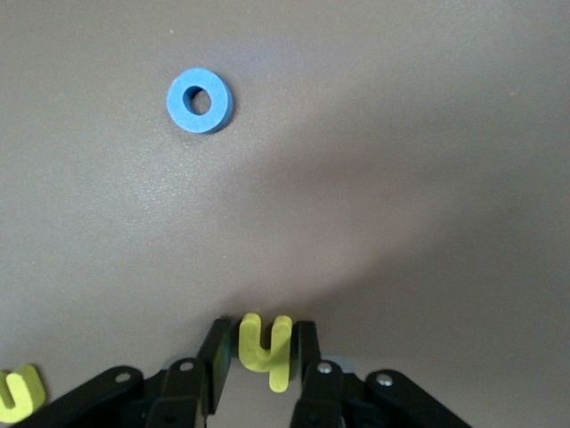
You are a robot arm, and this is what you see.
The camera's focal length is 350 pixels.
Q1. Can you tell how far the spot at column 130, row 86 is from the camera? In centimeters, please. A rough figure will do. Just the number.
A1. 15

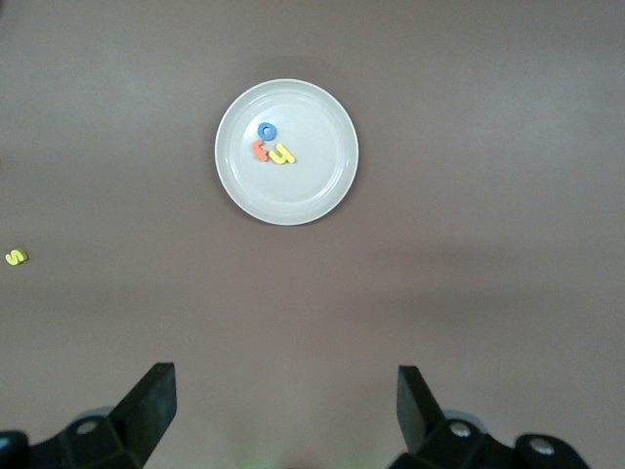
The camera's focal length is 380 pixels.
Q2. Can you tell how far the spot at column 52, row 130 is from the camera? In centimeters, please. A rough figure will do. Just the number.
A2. 53

